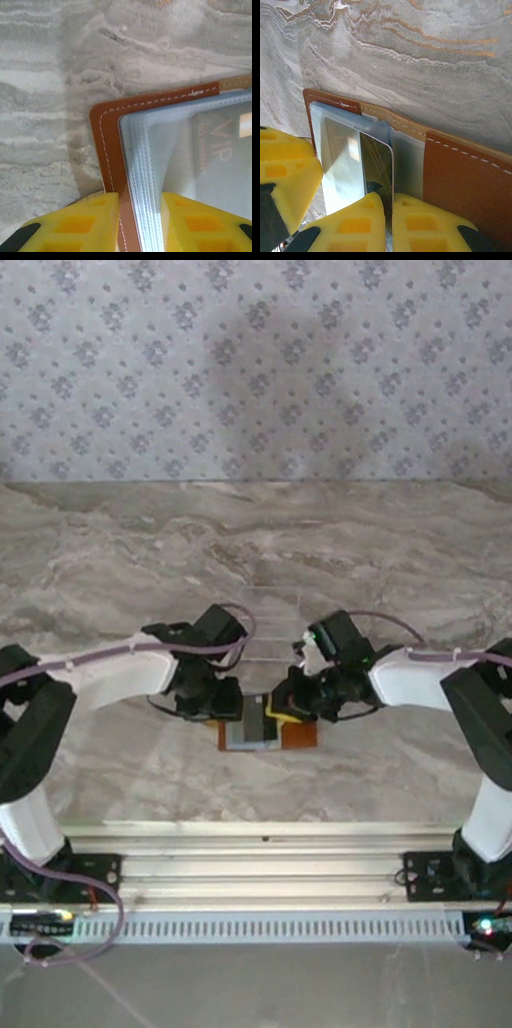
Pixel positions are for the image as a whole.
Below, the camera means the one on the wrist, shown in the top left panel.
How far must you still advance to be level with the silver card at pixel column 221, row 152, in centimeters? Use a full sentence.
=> To be level with the silver card at pixel column 221, row 152, the gripper must still advance 0.9 centimeters.
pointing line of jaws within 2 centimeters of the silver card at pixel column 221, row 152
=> no
